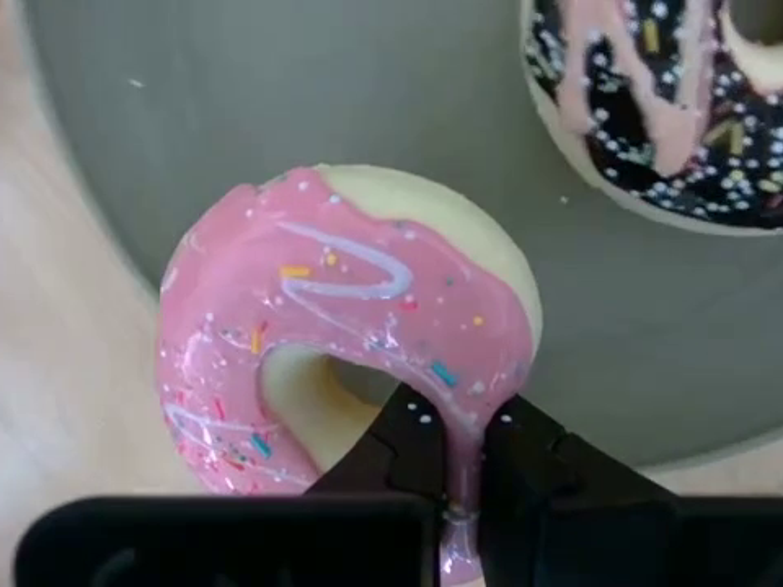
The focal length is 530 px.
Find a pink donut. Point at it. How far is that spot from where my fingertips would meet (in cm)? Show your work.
Where the fingertips would meet: at (448, 384), depth ≈ 10.9 cm
Pink donut: at (317, 271), depth ≈ 8.8 cm
Ahead = object depth - fingertip depth = 8.8 - 10.9 = -2.1 cm
Right of the fingertips ≈ -2.4 cm
Down from the fingertips ≈ -2.2 cm
Total distance = √(ahead² + right² + down²) = √((-2.1)² + (-2.4)² + (-2.2)²) = 3.9 cm
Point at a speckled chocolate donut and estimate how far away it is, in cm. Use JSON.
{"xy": [741, 136], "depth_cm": 8.0}
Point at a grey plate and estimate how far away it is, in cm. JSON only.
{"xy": [715, 335], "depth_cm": 11.7}
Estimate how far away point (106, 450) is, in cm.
19.4
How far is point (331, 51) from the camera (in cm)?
11.6
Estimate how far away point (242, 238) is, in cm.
9.1
